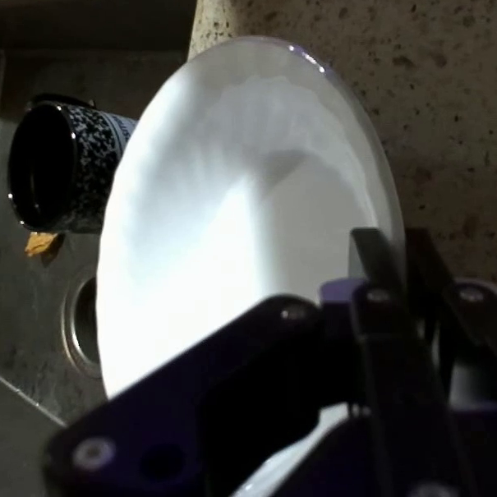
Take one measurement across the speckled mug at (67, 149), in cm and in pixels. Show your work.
True span ≈ 8.7 cm
Opposite edges: (41, 231), (83, 102)
Apparent span = √((83 − 41)² + (231 − 102)²) = 136 px
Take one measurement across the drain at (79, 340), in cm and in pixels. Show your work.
True span ≈ 8.4 cm
Opposite edges: (77, 288), (81, 372)
Apparent span = √((81 − 77)² + (372 − 288)²) = 84 px
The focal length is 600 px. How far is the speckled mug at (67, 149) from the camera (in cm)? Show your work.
Distance from the camera = focal length × true span / apparent span = 600 × 8.7 / 136 = 38.4 cm
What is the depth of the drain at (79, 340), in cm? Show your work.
Distance from the camera = focal length × true span / apparent span = 600 × 8.4 / 84 = 60.0 cm
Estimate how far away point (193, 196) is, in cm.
26.5
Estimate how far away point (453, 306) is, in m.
0.12
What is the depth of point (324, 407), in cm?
12.6
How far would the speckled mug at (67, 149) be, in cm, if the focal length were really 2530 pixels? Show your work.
Distance from the camera = focal length × true span / apparent span = 2530 × 8.7 / 136 = 161.8 cm
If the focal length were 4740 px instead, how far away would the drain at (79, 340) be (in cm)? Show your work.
Distance from the camera = focal length × true span / apparent span = 4740 × 8.4 / 84 = 474.0 cm
